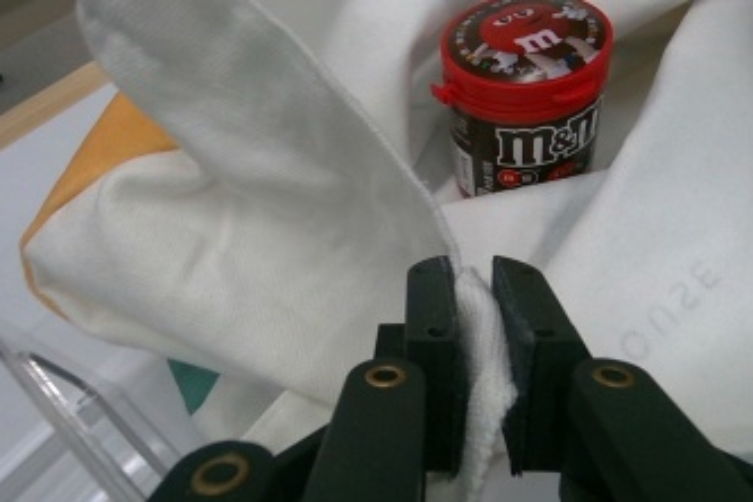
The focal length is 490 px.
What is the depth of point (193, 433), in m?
0.19
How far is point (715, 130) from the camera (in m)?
0.18
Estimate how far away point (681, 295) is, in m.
0.16
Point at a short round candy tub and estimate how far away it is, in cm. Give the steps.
Pixel: (523, 96)
Endpoints: (437, 98), (600, 98)
Apparent size = 600 − 437 = 163 px
Actual size ≈ 6.0 cm
Depth = focal length × actual size / apparent size = 490 × 6.0 / 163 = 18.0 cm
